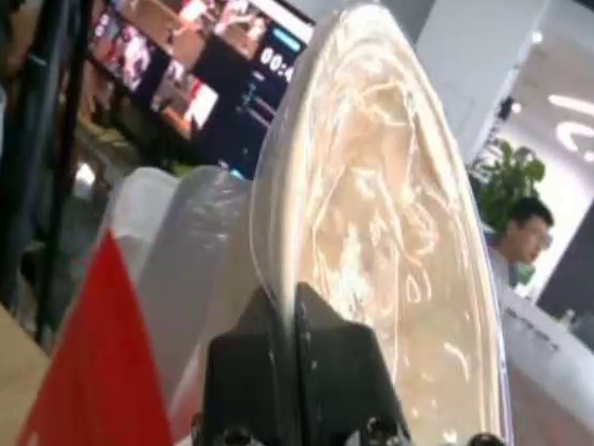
Which would the camera see as farther away: the surface at (x=393, y=249) or the surface at (x=525, y=9)?
The surface at (x=525, y=9) is further away.
From where this photo was taken, how far away is the surface at (x=580, y=25)? Roughly is fine.
About 4.8m from the camera.
Which one is deeper in the image, the surface at (x=412, y=301) or the surface at (x=259, y=65)?
the surface at (x=259, y=65)
Give the 3D distance separating the surface at (x=393, y=249) and the surface at (x=580, y=25). Roughly is fine.
Best guess: 5.3m.
How far does the surface at (x=402, y=373) lie from the point of view of this shot? Roughly is fine.
0.2m.
Length of the straight line joining the surface at (x=191, y=82) and the surface at (x=525, y=9)? Roughly is fine.
I get 4.1m.
